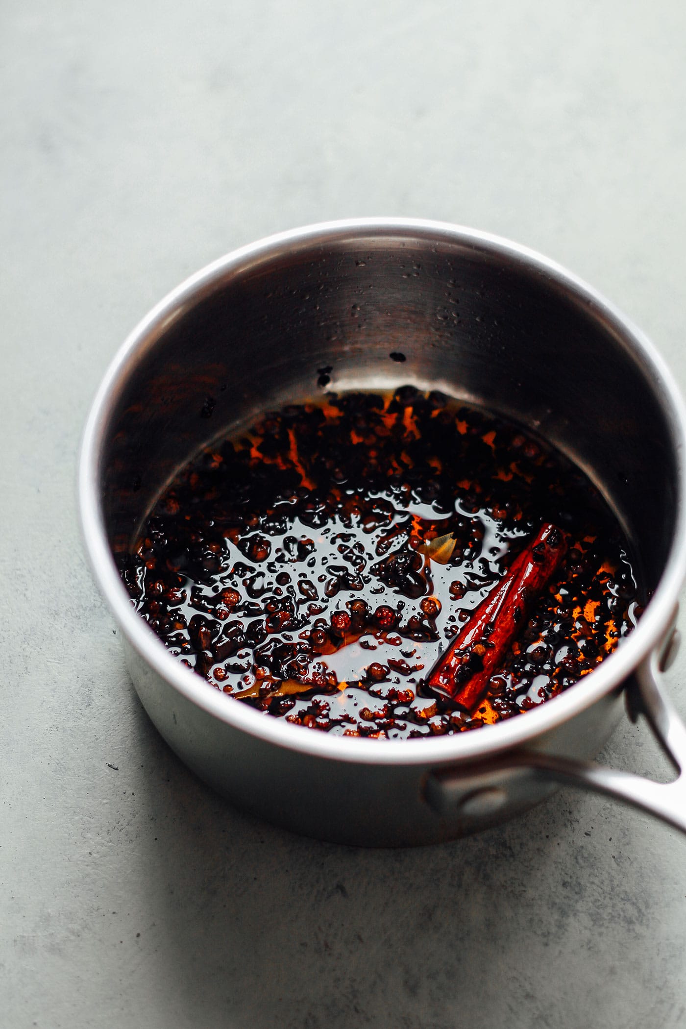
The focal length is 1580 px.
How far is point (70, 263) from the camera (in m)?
0.598
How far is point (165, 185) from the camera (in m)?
0.619
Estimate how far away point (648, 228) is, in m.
0.604
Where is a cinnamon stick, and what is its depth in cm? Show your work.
Position in the image: (497, 622)
Opposite edges: (448, 698), (558, 529)
Apparent size = sqrt((558 - 448)^2 + (698 - 529)^2) = 202 px
True size: about 6.2 cm
Depth = focal length * true size / apparent size = 1580 * 6.2 / 202 = 48.5 cm
